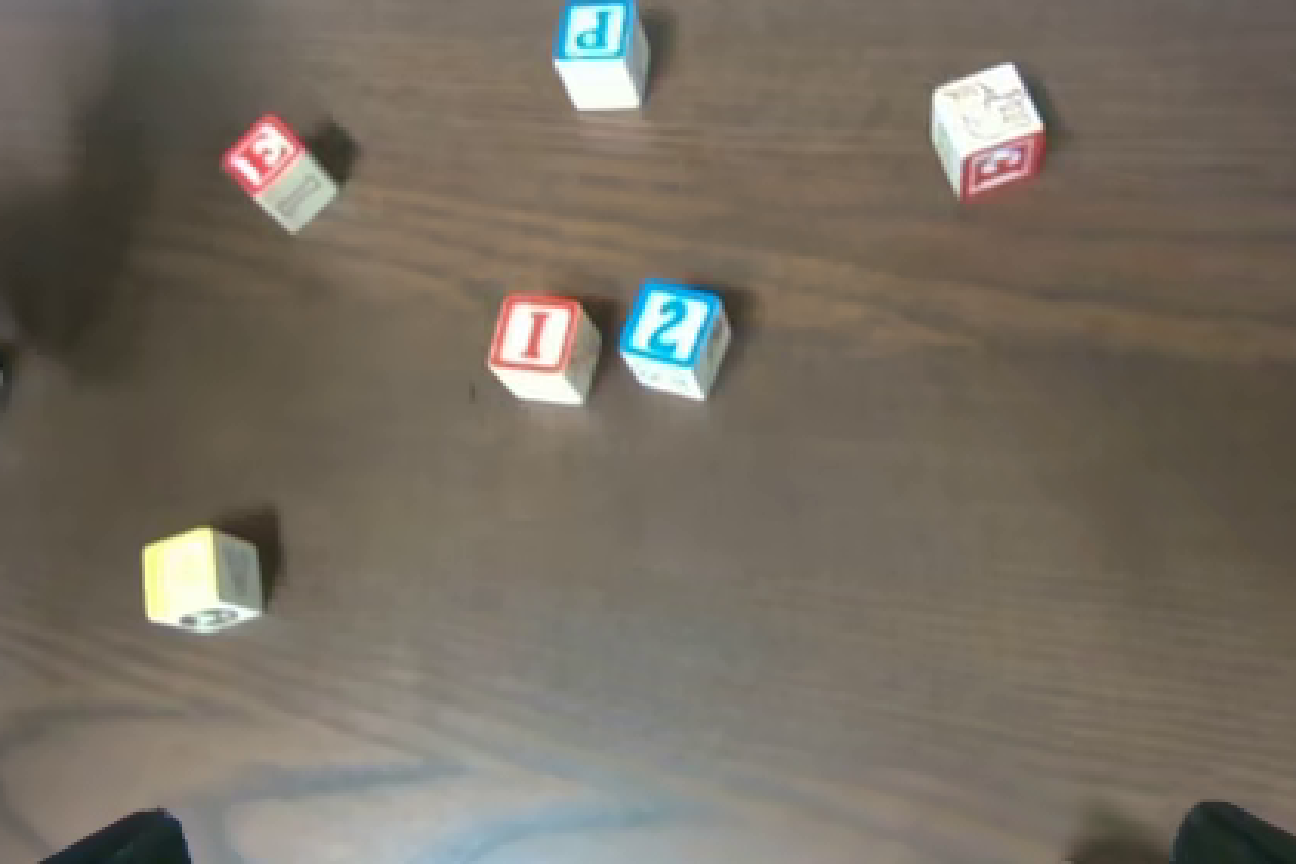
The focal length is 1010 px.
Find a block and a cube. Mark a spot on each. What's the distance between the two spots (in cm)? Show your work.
Block: at (603, 41), depth ≈ 39.4 cm
Cube: at (988, 134), depth ≈ 35.1 cm
Gap in the image plane ≈ 14.8 cm
Depth gap = 39.4 − 35.1 = 4.3 cm
Distance = √(gap in the image plane² + depth gap²) = √(14.8² + 4.3²) = 15.4 cm
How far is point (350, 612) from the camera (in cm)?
39.0
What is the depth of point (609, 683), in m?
0.360
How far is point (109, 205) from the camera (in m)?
0.472
